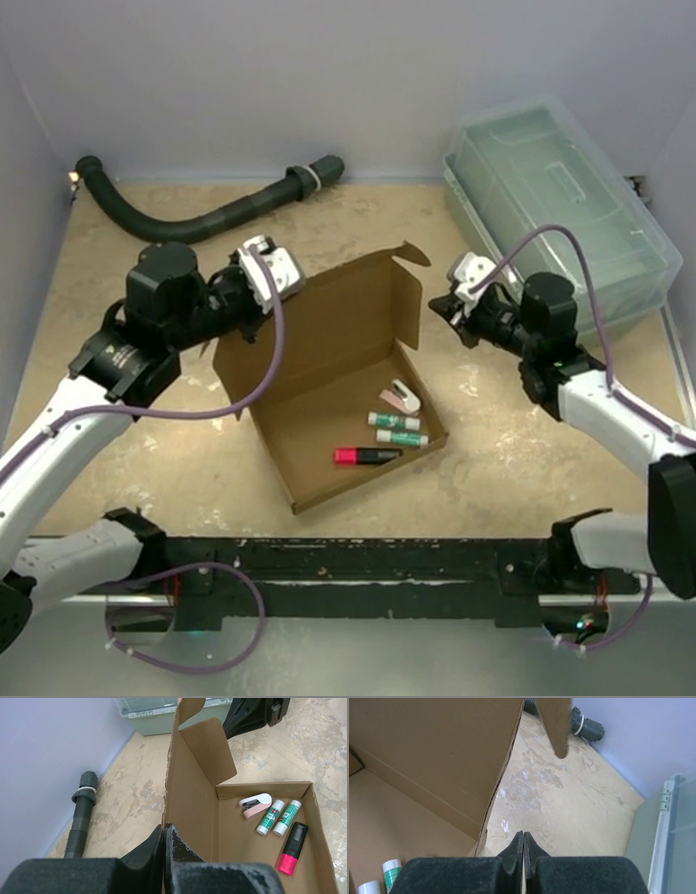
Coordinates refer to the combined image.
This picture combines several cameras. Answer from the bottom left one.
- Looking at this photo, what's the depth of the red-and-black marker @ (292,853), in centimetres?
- approx. 32.7 cm
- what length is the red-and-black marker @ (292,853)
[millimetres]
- approx. 102 mm
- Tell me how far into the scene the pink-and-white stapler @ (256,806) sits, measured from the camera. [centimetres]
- approx. 38.1 cm
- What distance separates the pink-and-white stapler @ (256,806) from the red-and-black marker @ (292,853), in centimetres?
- approx. 11.1 cm
